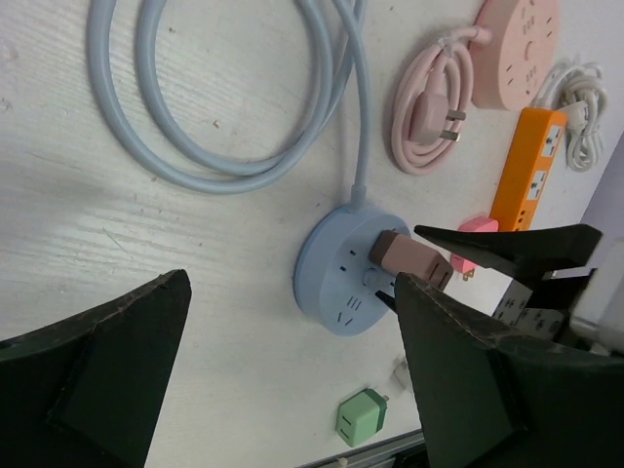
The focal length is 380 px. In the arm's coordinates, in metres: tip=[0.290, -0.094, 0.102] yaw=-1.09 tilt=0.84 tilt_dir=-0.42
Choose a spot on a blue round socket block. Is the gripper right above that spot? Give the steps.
Blue round socket block: at (332, 292)
Spot straight below the gripper: (189, 219)
Error right in the image ≈ 0.083 m
Error up in the image ≈ -0.067 m
Image right, in the arm's axes = (cos(yaw), sin(yaw)) = (cos(-1.09), sin(-1.09)) = (0.462, -0.887)
Image up, in the arm's axes = (-sin(yaw), cos(yaw)) = (0.887, 0.462)
Move = error right × image right + error up × image up = 0.083 × (0.462, -0.887) + (-0.067) × (0.887, 0.462) = (-0.021, -0.105) m
New position = tip + move = (0.290, -0.094) + (-0.021, -0.105) = (0.269, -0.199) m
Length of the move = √((-0.021)² + (-0.105)²) = 0.107 m
Lined up (within 0.02 m)? 0.107 ≥ 0.02, so no
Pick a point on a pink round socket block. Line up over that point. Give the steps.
Pink round socket block: at (512, 65)
Spot straight below the gripper: (189, 219)
Error right in the image ≈ 0.276 m
Error up in the image ≈ 0.080 m
Image right, in the arm's axes = (cos(yaw), sin(yaw)) = (cos(-1.09), sin(-1.09)) = (0.462, -0.887)
Image up, in the arm's axes = (-sin(yaw), cos(yaw)) = (0.887, 0.462)
Move = error right × image right + error up × image up = 0.276 × (0.462, -0.887) + 0.080 × (0.887, 0.462) = (0.198, -0.208) m
New position = tip + move = (0.290, -0.094) + (0.198, -0.208) = (0.488, -0.302) m
Length of the move = √(0.198² + (-0.208)²) = 0.287 m
Lined up to begin with (within 0.02 m)? 0.287 ≥ 0.02, so no
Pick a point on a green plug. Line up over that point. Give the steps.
Green plug: at (363, 411)
Spot straight below the gripper: (189, 219)
Error right in the image ≈ 0.142 m
Error up in the image ≈ -0.231 m
Image right, in the arm's axes = (cos(yaw), sin(yaw)) = (cos(-1.09), sin(-1.09)) = (0.462, -0.887)
Image up, in the arm's axes = (-sin(yaw), cos(yaw)) = (0.887, 0.462)
Move = error right × image right + error up × image up = 0.142 × (0.462, -0.887) + (-0.231) × (0.887, 0.462) = (-0.139, -0.233) m
New position = tip + move = (0.290, -0.094) + (-0.139, -0.233) = (0.151, -0.327) m
Length of the move = √((-0.139)² + (-0.233)²) = 0.271 m
Lined up to begin with (within 0.02 m)? 0.271 ≥ 0.02, so no
